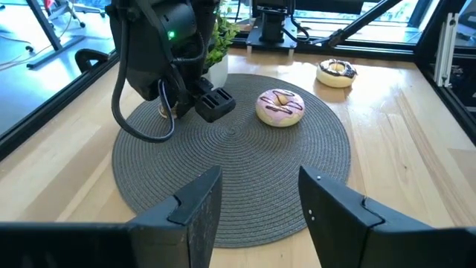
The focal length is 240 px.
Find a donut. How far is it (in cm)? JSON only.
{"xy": [280, 103], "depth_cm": 41.1}
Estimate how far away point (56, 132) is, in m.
0.41
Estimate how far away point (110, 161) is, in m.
0.36
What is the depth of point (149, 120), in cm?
42.7
